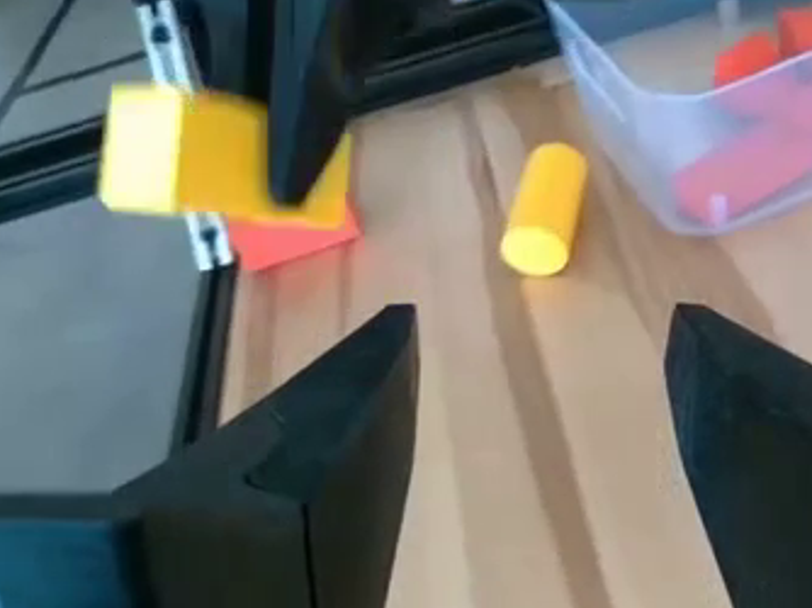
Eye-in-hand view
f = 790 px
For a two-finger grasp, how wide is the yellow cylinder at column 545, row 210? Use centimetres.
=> about 3 cm
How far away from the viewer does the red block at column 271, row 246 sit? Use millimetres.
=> about 401 mm
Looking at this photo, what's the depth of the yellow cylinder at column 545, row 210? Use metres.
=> about 0.36 m
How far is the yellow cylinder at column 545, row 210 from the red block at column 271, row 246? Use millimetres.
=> about 144 mm
